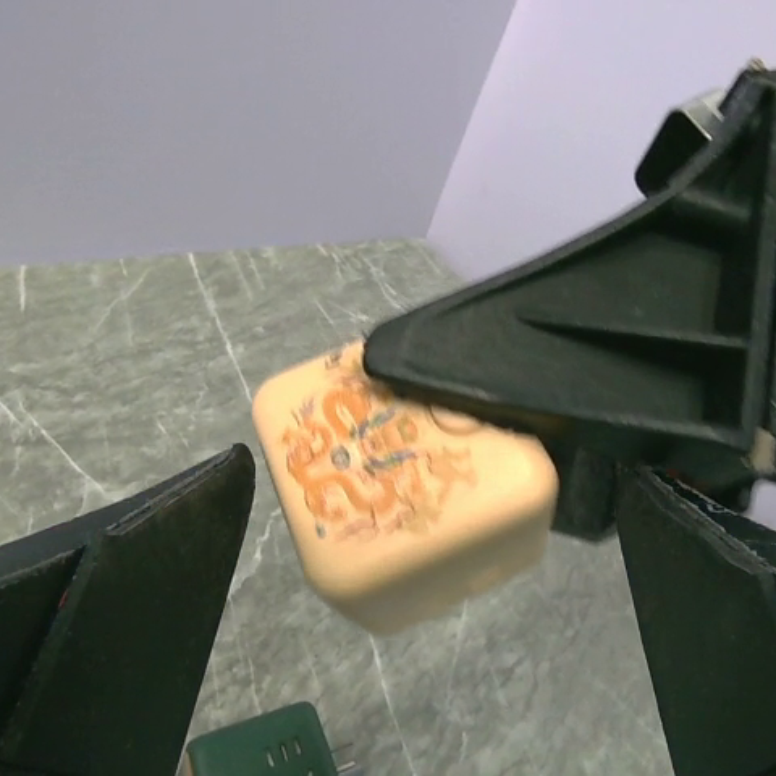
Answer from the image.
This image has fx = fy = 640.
Splitting the picture with one vertical line so the tan cube plug and the dark green cube adapter land on different sides, which side gets the tan cube plug: left or right? -> right
With only the camera's flash as light, would the tan cube plug receive more flash light than the dark green cube adapter? -> yes
To approach the tan cube plug from the side away from the dark green cube adapter, do I come in from the left or right, in the camera view? -> right
With y pointing up, when moving the mouse from the tan cube plug to the dark green cube adapter, is the vertical offset positive or negative? -> negative
